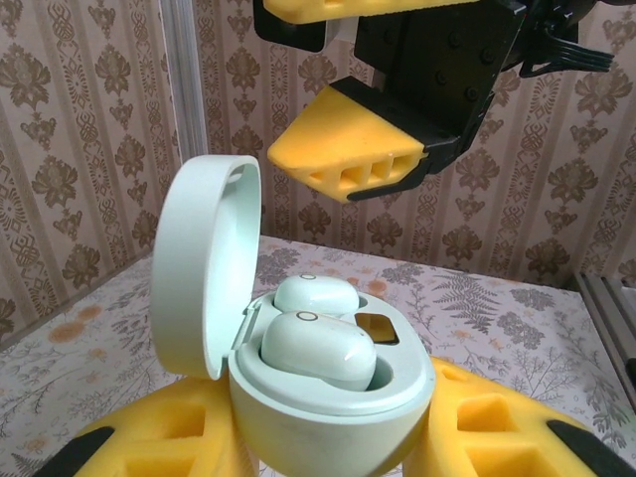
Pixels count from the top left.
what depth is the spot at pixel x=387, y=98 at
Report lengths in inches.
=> 7.1 in
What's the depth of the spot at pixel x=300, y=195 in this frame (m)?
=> 0.761 m
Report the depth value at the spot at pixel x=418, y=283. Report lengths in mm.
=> 613 mm
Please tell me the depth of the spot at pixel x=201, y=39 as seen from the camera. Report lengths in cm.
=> 69.0 cm
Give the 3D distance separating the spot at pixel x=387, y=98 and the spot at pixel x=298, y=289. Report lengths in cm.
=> 12.3 cm
